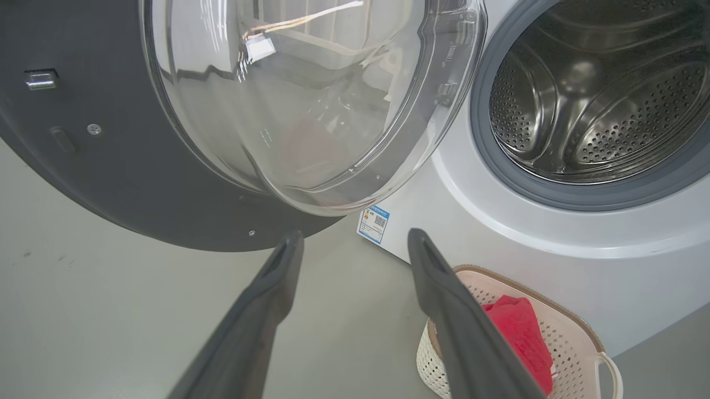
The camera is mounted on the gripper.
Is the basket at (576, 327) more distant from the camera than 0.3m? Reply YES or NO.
YES

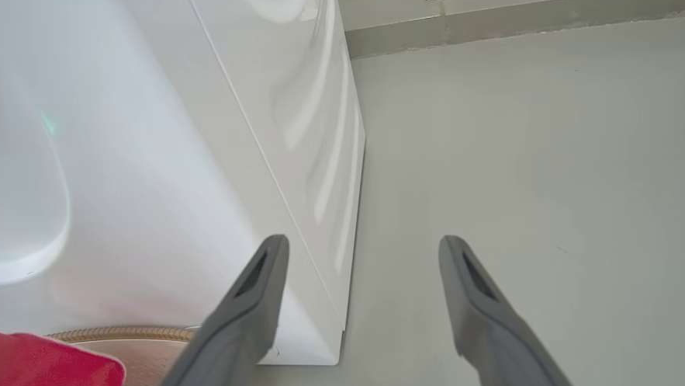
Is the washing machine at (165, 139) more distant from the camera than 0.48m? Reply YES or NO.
NO

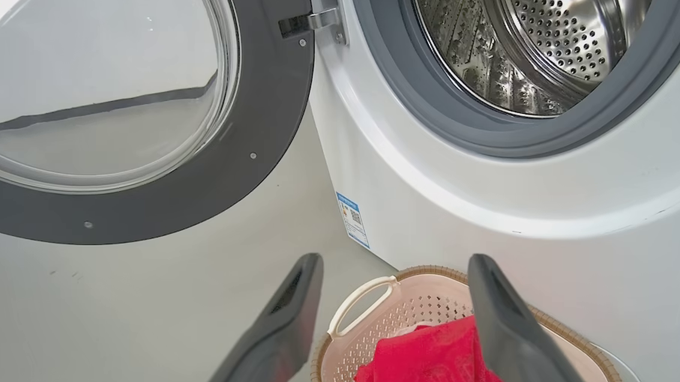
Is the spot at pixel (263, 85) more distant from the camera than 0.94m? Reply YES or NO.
NO

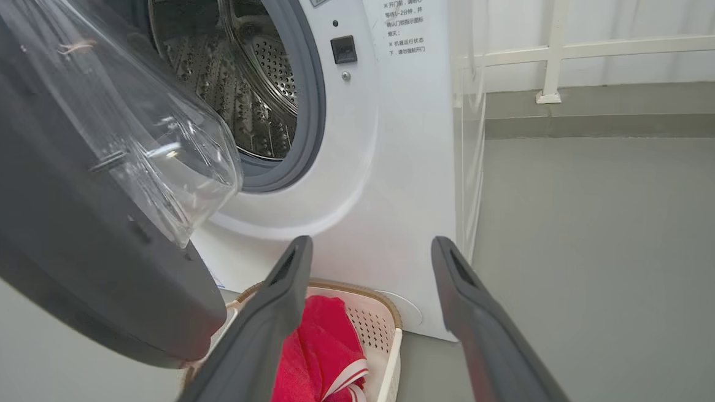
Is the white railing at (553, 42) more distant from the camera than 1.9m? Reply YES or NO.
NO

